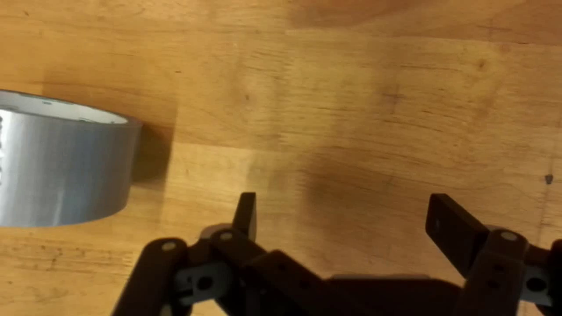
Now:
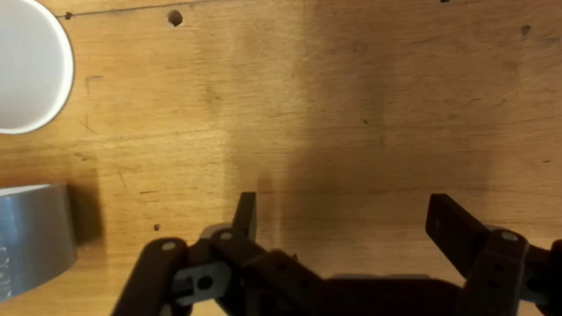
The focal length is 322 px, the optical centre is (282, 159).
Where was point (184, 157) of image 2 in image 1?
out of view
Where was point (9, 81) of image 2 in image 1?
out of view
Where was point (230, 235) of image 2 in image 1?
on the gripper
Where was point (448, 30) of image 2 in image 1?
out of view
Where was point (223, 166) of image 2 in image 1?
out of view
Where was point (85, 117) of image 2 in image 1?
out of view
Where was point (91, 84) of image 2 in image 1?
out of view
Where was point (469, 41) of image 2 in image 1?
out of view
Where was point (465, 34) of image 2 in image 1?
out of view
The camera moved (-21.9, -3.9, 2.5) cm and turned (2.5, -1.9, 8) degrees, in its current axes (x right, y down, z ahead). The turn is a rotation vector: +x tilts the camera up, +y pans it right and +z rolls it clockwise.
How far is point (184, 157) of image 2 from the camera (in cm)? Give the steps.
Same point in image 1: out of view, so can't triangulate
Depth ≈ 20.6 cm
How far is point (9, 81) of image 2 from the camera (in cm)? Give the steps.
Same point in image 1: out of view, so can't triangulate
Depth ≈ 20.3 cm
